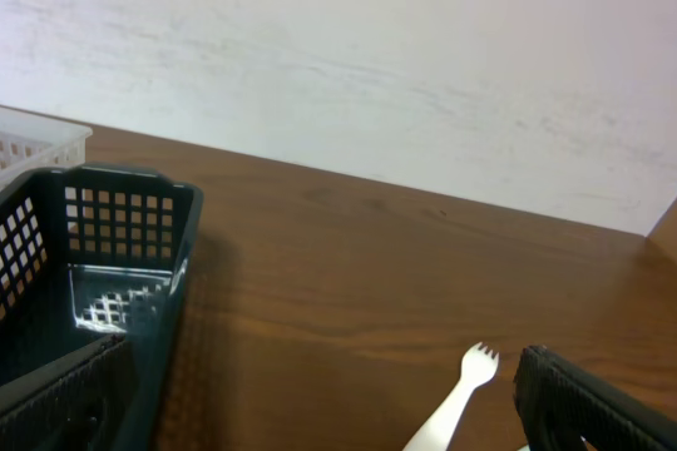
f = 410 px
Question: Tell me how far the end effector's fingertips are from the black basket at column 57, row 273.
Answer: The fingertips are 32.1 centimeters from the black basket at column 57, row 273.

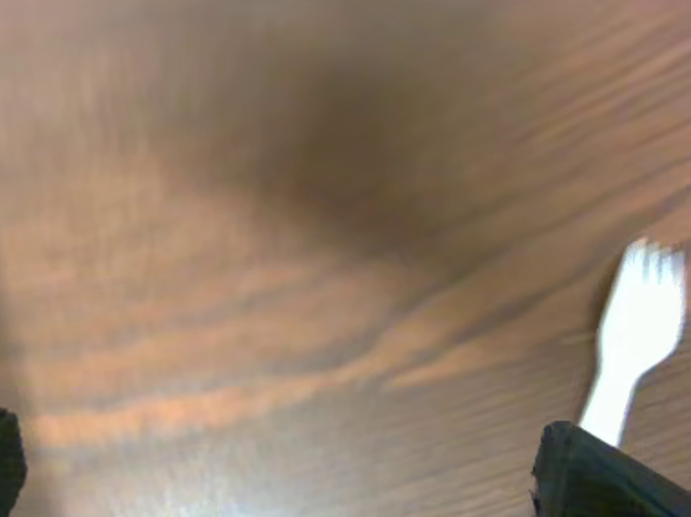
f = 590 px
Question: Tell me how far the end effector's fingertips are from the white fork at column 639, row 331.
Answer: The fingertips are 21.0 centimeters from the white fork at column 639, row 331.

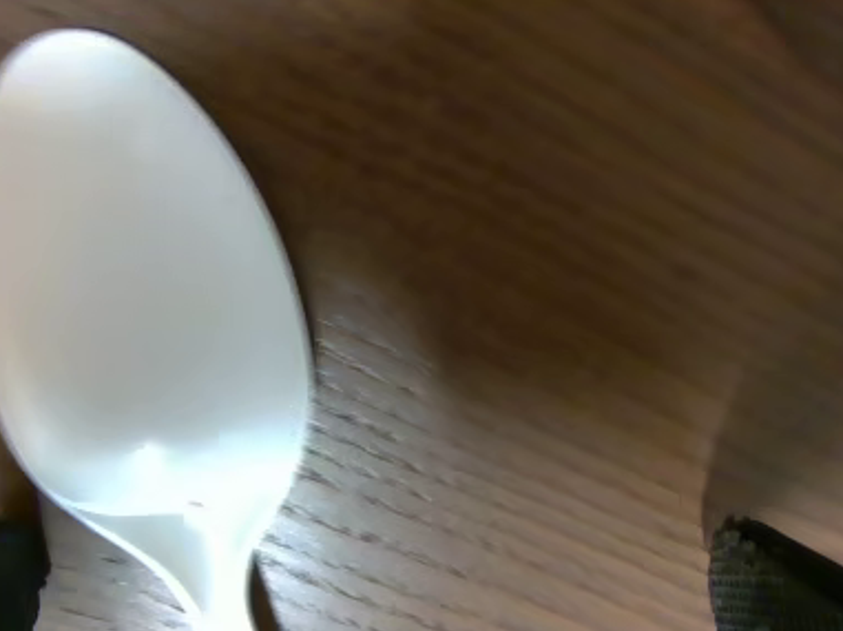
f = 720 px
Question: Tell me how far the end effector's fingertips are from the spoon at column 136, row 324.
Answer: The fingertips are 4.3 centimeters from the spoon at column 136, row 324.

